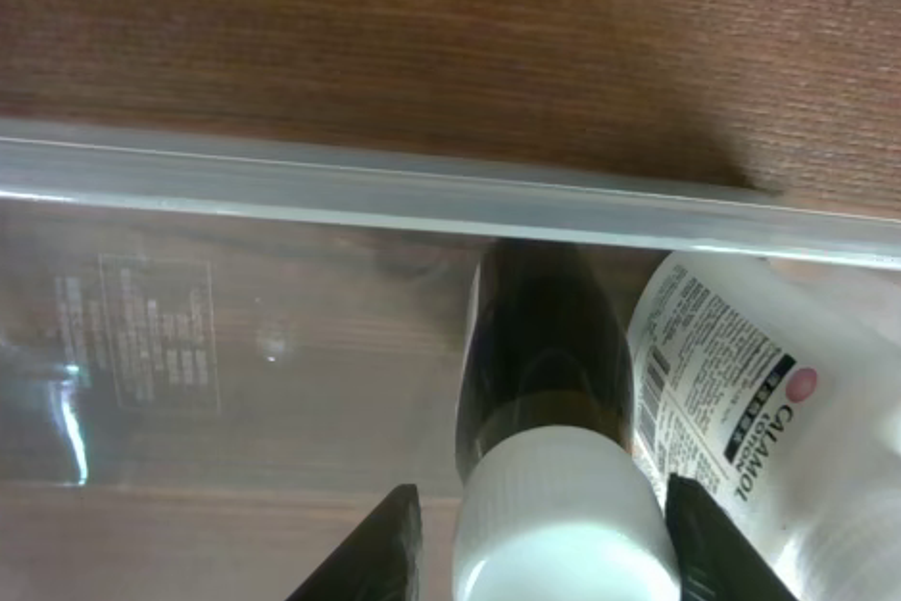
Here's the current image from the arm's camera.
The gripper is lined up with the white bottle near x=817, y=427 once it moves 0.049 m to the right and 0.008 m up.
The white cap sits 0.021 m from the gripper's fingertips.
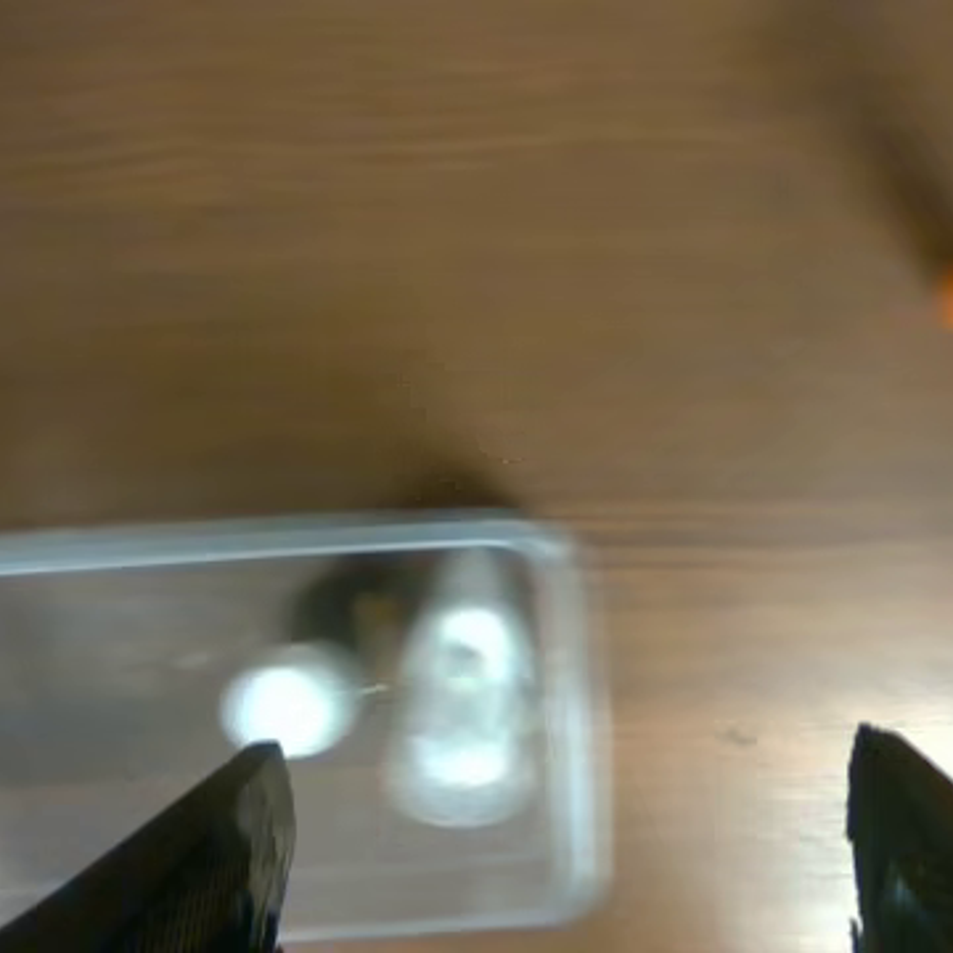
The white cap near x=289, y=700 sits 0.172 m from the gripper's fingertips.
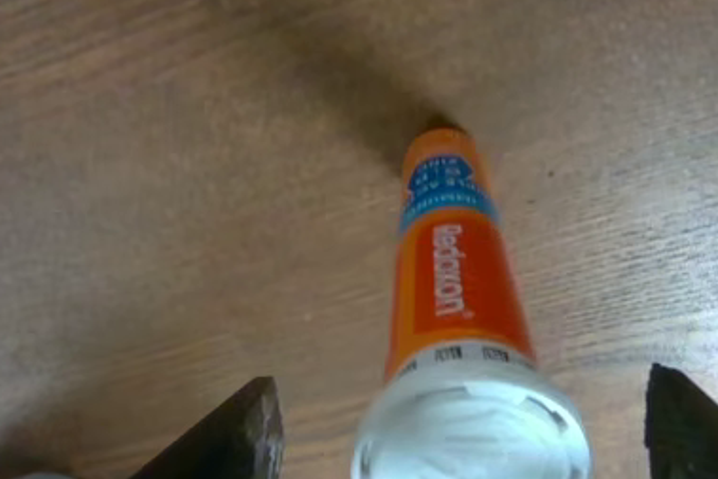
The white cap sits 0.011 m from the gripper's fingertips.
